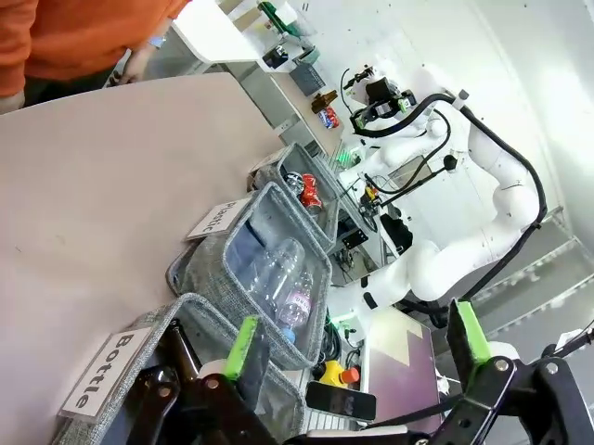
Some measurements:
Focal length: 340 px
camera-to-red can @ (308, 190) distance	0.922 m
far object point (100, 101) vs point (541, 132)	point (541, 132)
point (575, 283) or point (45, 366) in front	point (45, 366)
